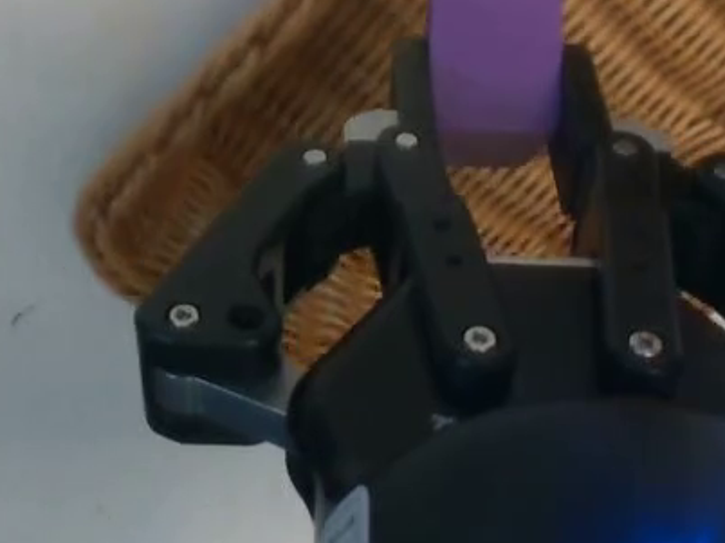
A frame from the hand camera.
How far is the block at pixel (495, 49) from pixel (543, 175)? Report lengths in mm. ~184 millimeters.
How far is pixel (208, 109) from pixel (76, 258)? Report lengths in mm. ~142 millimeters.
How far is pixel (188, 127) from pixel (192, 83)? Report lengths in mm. ~14 millimeters.
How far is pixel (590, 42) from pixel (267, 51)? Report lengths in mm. ~119 millimeters.
